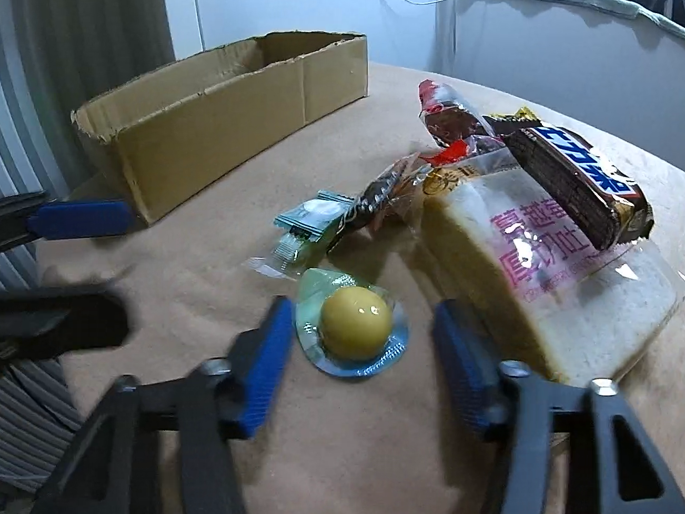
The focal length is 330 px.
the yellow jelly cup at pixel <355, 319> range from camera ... 106 mm.
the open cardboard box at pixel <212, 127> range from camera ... 181 mm.
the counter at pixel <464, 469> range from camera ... 78 mm.
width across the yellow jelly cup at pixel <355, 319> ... 26 mm.
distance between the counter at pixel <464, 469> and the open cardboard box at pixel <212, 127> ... 213 mm.
